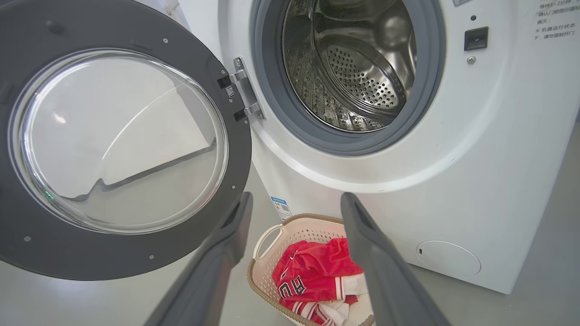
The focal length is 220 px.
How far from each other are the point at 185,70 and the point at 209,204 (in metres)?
0.265

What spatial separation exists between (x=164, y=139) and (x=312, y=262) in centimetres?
37.3

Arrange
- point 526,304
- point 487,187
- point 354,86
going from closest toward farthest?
point 487,187 < point 526,304 < point 354,86

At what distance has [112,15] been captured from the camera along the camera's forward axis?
0.311 metres

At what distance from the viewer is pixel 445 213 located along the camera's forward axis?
1.148 feet

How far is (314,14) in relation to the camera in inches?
21.59

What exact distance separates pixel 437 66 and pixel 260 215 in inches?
27.93

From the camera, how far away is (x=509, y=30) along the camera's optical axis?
202 mm

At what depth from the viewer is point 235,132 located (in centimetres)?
47.9

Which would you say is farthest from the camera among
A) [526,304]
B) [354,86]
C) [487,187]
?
[354,86]

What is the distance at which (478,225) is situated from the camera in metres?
0.326

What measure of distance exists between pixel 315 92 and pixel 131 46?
0.395 metres

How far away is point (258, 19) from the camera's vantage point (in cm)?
37.7

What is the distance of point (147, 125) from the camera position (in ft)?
1.257

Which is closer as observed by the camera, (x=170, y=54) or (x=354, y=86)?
(x=170, y=54)

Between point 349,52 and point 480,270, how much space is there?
0.544 meters

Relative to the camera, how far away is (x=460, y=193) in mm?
318

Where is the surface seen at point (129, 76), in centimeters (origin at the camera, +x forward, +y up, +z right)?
(35.1, 13.6, -25.3)

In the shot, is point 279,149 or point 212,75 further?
point 279,149

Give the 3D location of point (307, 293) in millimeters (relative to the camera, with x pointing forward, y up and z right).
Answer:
(443, -269, 43)

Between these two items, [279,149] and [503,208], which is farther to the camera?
[279,149]

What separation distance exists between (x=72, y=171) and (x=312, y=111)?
44.3cm

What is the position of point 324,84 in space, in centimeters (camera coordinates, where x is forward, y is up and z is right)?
(61.9, 21.5, 10.6)
